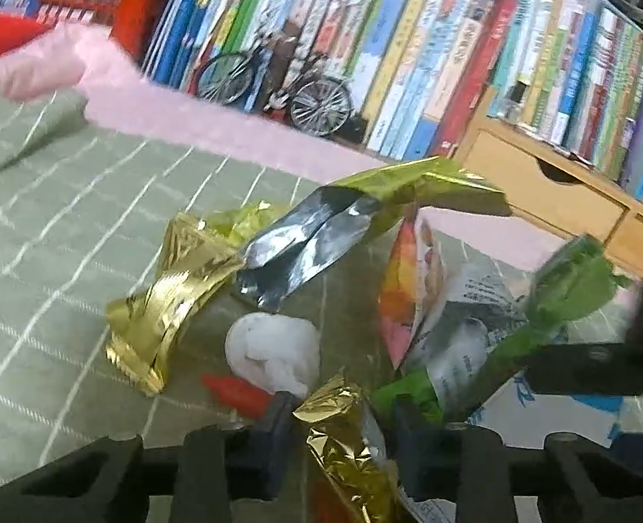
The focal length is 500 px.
> Between the spot at (47, 38) and the spot at (446, 199), which is further from where the shot was taken?
It would be the spot at (47, 38).
> Between the spot at (403, 87) and the spot at (358, 494), which is further from where the shot was taken?
It would be the spot at (403, 87).
> Between the spot at (431, 222) and the spot at (627, 141), which is further from where the shot was taken?
It would be the spot at (627, 141).
> Straight-line distance, the spot at (63, 9) to the spot at (358, 494)?
Straight line: 53.6 centimetres.
> Give me the range from the camera to the spot at (63, 9).
Its depth is about 43.1 centimetres.
